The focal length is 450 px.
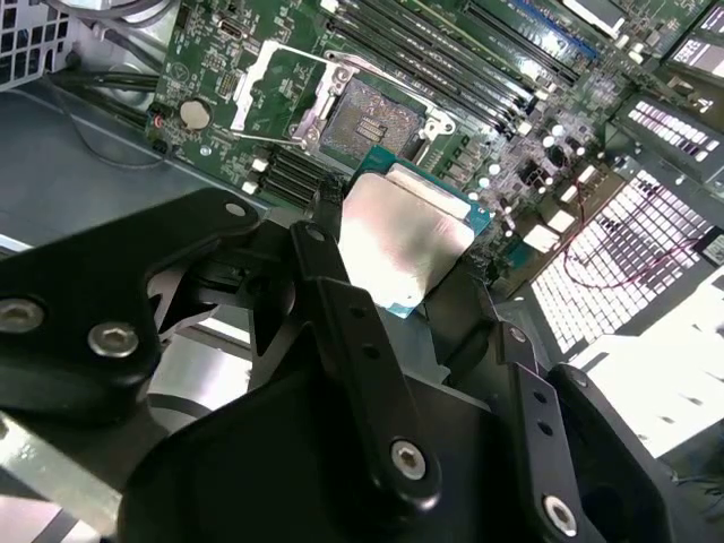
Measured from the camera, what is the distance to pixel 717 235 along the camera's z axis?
22.5 cm

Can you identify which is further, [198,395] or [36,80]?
[198,395]

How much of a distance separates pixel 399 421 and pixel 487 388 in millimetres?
44

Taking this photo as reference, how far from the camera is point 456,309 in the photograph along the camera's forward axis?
0.141 m

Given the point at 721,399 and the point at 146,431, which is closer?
the point at 146,431

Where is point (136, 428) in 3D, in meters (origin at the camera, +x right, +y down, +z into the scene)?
(-0.031, 0.022, 0.062)

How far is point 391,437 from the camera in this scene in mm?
64

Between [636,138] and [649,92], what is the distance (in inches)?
1.18

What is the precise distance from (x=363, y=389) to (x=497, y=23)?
0.927ft

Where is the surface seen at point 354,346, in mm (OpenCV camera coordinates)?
(-1, 13, 78)

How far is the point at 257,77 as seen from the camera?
0.258m

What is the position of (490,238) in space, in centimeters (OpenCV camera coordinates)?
(10.7, -2.6, 36.9)

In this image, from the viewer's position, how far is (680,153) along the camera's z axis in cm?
24.9

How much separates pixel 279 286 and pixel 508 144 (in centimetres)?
26.7

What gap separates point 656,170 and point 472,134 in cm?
11.9

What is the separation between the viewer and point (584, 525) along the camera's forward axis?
2.66 inches

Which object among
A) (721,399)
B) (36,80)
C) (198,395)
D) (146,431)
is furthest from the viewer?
(721,399)

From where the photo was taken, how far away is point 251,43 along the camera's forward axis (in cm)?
28.9

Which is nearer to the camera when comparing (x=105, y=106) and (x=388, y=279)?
(x=388, y=279)

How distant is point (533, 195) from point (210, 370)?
31.3 cm

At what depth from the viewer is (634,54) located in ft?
0.750

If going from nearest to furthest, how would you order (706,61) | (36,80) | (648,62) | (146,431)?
(146,431) < (648,62) < (706,61) < (36,80)

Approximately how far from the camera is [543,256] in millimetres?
348
